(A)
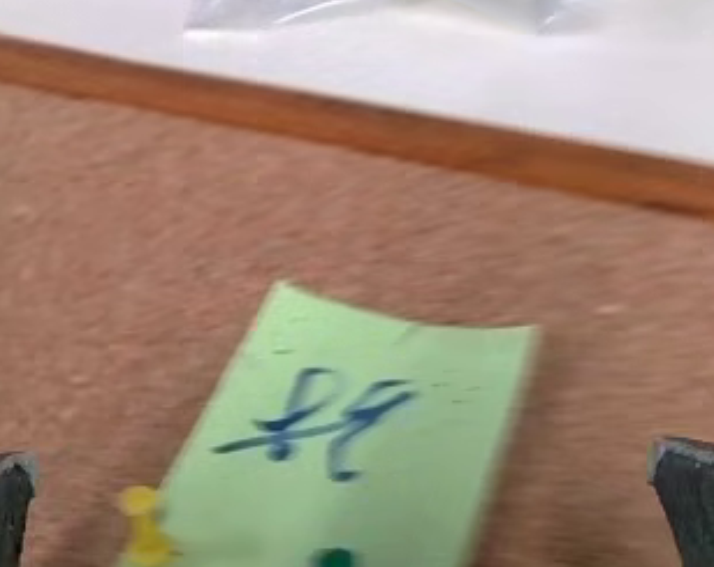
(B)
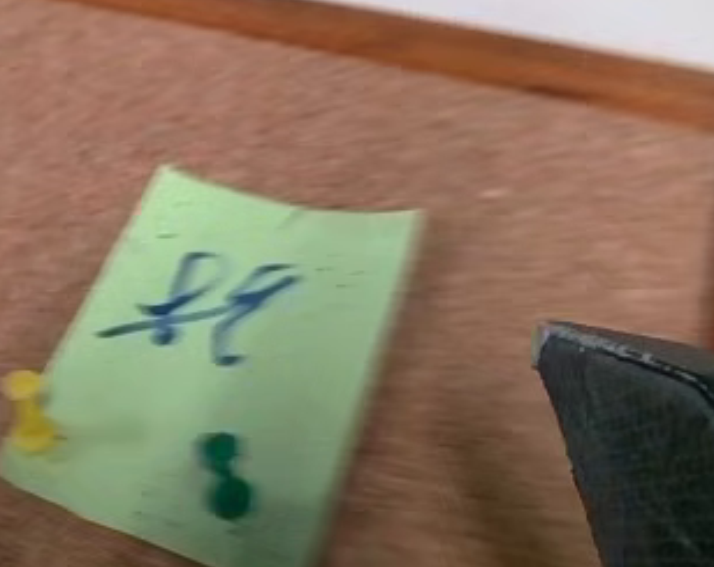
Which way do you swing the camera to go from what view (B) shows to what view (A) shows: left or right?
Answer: left
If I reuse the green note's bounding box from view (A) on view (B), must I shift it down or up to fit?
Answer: up
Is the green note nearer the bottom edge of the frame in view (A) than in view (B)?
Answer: yes
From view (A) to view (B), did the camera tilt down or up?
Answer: down
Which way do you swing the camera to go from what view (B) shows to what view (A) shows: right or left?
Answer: left
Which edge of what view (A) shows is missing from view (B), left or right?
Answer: left
